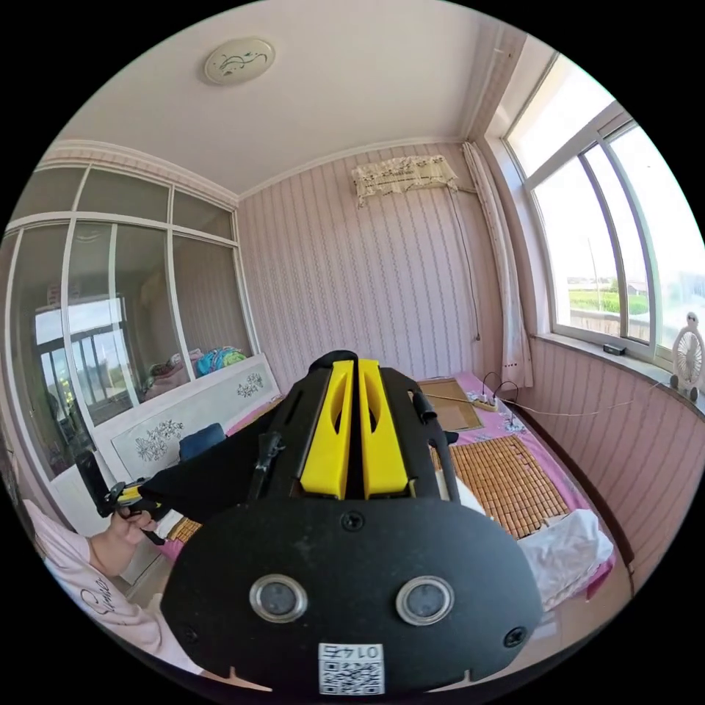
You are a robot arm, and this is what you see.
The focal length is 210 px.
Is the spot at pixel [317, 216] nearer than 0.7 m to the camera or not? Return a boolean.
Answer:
false
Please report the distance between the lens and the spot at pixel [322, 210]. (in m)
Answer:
approximately 1.80 m
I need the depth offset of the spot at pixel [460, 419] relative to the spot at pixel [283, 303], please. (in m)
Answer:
approximately -0.91 m
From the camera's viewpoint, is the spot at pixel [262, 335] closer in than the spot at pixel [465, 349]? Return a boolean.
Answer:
false
